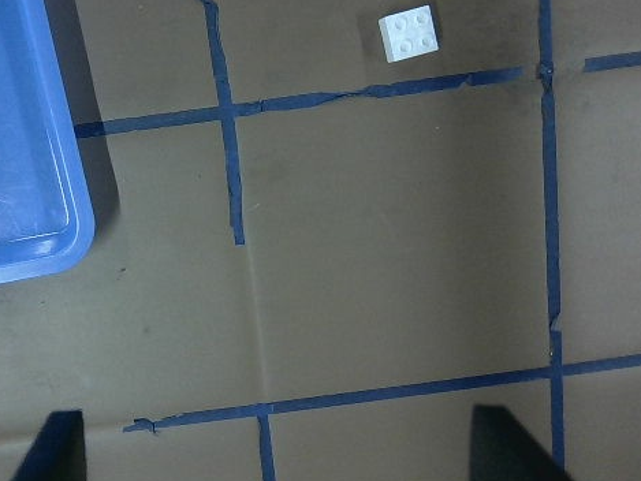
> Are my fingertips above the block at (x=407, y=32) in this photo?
No.
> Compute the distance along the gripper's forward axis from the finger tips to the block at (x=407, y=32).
Looks like 0.292 m.
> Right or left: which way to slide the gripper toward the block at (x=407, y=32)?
I'd say right.
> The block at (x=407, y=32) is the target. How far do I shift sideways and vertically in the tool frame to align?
You'd move 0.113 m right and 0.143 m up.
